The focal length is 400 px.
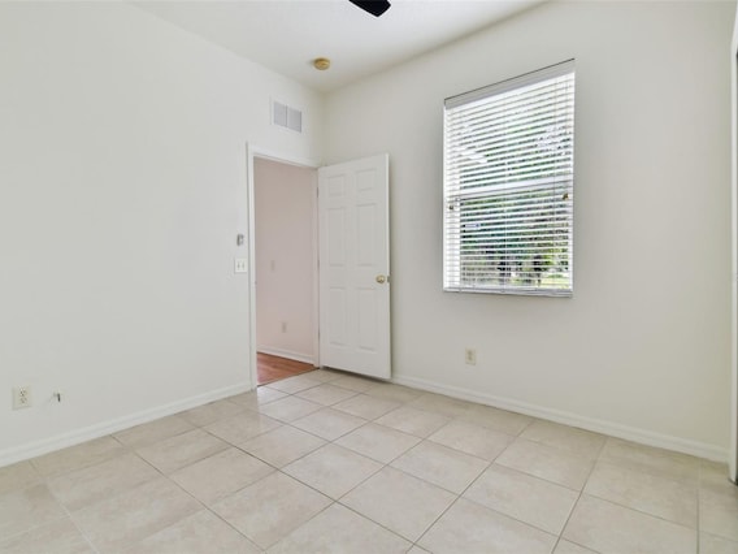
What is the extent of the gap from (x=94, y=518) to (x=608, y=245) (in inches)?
122

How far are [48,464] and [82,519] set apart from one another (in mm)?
715

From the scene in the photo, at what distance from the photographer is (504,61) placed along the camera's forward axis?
295 centimetres

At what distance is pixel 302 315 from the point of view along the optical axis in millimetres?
4599

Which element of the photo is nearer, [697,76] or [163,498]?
[163,498]

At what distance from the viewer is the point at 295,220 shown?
459cm

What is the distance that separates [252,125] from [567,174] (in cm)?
255

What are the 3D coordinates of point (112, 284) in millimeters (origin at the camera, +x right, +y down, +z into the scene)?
(-1714, 47, 2642)

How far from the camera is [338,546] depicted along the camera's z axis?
1.57m

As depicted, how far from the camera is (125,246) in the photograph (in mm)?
2698

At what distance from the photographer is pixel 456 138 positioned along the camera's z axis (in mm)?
3220

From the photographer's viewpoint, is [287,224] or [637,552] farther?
[287,224]

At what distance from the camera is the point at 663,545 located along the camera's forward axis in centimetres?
159

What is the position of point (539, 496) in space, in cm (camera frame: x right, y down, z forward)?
(80, 103, 191)

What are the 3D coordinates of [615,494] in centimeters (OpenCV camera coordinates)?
(116, 103, 192)

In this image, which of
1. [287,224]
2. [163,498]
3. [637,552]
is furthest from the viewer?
[287,224]

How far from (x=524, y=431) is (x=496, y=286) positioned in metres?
1.01

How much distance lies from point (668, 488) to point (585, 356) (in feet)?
2.76

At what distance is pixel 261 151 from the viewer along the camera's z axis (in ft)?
11.6

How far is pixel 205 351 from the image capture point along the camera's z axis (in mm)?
3203

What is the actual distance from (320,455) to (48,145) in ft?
7.99

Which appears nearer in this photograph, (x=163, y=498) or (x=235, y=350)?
(x=163, y=498)

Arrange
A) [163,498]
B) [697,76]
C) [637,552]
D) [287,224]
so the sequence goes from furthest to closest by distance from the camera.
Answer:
[287,224] > [697,76] > [163,498] > [637,552]
